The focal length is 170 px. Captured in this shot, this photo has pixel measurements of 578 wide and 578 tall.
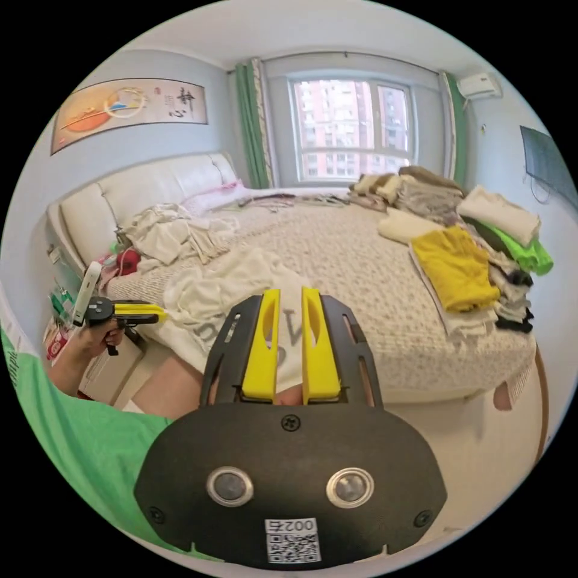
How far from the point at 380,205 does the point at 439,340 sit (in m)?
0.977

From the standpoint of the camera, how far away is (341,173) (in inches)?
94.96

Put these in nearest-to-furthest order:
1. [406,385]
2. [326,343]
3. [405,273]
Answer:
[326,343]
[406,385]
[405,273]

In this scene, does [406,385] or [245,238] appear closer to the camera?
[406,385]

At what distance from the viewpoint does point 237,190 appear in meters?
1.897

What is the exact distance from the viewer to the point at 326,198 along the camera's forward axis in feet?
3.972

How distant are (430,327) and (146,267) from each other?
1053 mm

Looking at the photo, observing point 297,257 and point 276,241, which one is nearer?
point 297,257

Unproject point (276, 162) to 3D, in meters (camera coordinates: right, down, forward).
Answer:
(-0.247, -2.134, 2.290)

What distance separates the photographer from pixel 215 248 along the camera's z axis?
0.669 m

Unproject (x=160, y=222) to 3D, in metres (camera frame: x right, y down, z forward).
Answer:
(-0.671, -0.359, 0.670)

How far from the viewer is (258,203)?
1375 millimetres

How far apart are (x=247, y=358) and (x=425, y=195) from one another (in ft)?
3.535

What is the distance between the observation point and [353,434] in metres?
0.040

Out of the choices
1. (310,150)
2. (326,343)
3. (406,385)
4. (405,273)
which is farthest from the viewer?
(310,150)

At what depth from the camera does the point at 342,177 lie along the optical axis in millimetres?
2452

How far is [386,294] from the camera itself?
39.5cm

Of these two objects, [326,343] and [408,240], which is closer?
[326,343]

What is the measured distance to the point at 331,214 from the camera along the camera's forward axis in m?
0.969

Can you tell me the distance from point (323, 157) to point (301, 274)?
2.892 metres

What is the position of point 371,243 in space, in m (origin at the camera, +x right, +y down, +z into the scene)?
(0.320, -0.194, 0.611)

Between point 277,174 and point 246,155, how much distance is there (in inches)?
24.67

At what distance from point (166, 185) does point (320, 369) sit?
1.842m
